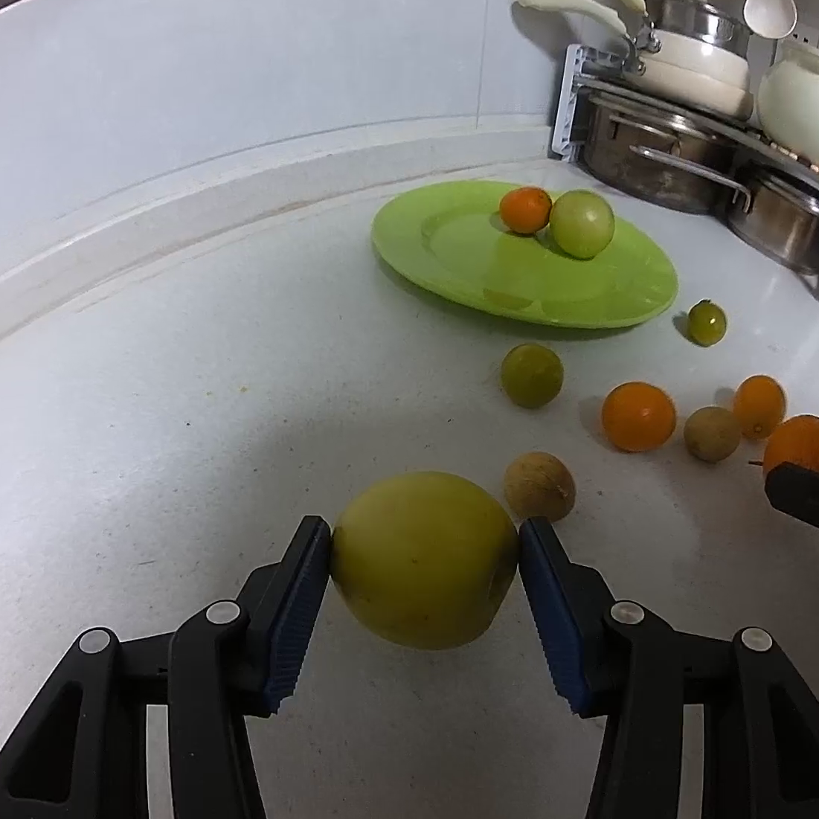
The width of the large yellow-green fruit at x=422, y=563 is 2 inches.
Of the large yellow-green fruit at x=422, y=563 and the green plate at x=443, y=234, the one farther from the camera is the green plate.
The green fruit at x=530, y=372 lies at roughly 8 inches from the camera.
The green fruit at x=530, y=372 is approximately 1 inch in width.
